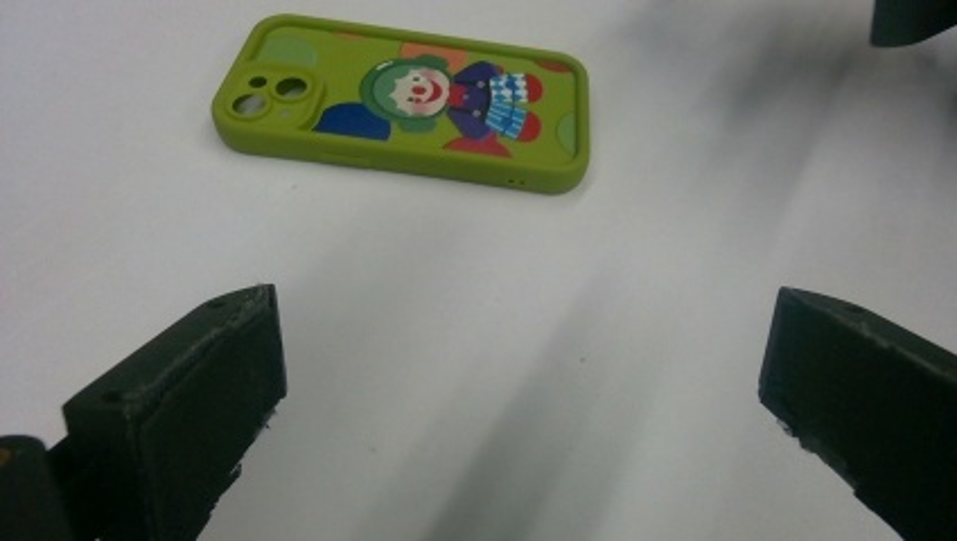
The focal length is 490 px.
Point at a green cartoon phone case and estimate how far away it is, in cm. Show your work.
Pixel: (344, 93)
Opposite edges: (227, 78), (588, 126)
Size in the image = sqrt((588 - 227)^2 + (126 - 78)^2) = 364 px
Real size: about 15.0 cm
Distance from the camera = focal length * real size / size in the image = 490 * 15.0 / 364 = 20.2 cm
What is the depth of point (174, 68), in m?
0.216
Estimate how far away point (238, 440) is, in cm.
7.3
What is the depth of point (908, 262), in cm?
19.8
